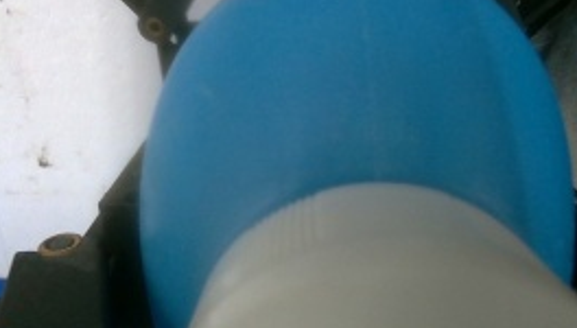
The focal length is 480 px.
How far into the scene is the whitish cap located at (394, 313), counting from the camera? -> About 55 millimetres.
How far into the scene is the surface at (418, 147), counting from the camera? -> About 80 millimetres.
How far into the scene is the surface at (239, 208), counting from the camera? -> About 82 millimetres.
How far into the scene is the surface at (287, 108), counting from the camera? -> About 82 millimetres.
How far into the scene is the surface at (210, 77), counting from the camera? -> About 86 millimetres.
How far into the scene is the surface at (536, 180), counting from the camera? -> About 84 millimetres.
